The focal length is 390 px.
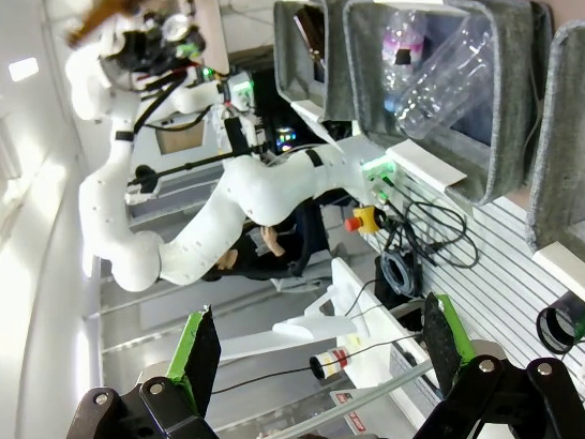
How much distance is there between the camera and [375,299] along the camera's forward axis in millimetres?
1060

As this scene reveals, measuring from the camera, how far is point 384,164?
900 mm

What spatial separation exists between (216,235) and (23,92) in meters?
3.463

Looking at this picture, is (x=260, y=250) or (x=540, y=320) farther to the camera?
(x=260, y=250)

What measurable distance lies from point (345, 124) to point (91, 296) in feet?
11.579

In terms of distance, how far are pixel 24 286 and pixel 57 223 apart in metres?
1.163

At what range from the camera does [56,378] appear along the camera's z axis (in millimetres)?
2311

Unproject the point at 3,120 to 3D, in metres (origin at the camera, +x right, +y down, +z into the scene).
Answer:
(-2.410, -0.823, 2.551)

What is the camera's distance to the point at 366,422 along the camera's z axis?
103.2 cm

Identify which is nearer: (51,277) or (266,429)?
(266,429)

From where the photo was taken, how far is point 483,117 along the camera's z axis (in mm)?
446

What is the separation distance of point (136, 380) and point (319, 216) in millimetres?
2027

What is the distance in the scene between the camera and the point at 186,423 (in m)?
0.085

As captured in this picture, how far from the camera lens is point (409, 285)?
982mm

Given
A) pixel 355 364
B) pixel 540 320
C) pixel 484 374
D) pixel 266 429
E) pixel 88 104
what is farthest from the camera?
pixel 266 429

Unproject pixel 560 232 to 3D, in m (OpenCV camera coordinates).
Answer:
(0.269, 0.013, 0.328)

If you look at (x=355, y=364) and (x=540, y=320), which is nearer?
(x=540, y=320)

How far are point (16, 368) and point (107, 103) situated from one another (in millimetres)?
2079

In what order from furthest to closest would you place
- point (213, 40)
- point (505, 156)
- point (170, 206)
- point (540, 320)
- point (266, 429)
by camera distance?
point (170, 206) > point (266, 429) > point (213, 40) > point (540, 320) > point (505, 156)

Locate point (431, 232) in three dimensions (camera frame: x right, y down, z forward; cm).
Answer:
(32.6, 3.1, 88.1)

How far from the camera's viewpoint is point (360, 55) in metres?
0.541

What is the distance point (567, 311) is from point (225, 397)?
2750mm

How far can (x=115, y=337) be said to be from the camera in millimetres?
3199
